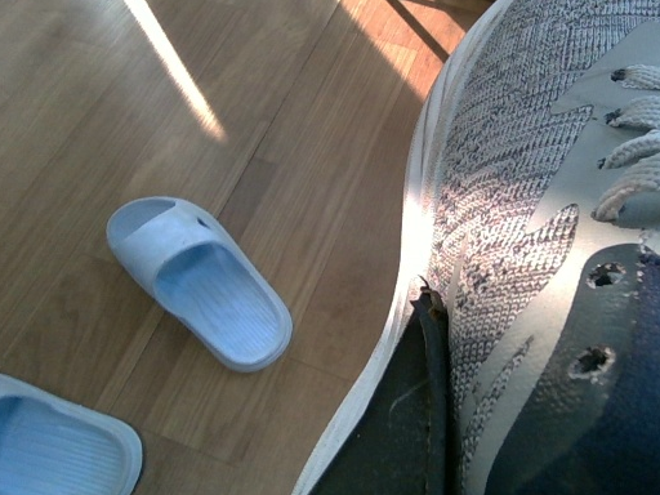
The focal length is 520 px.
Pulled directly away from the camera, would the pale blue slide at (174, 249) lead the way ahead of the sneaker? yes
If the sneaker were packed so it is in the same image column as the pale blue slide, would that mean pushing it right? no
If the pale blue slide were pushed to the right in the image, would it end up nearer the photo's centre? yes
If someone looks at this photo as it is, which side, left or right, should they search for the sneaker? right
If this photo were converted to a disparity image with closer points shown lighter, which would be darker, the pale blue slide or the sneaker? the pale blue slide
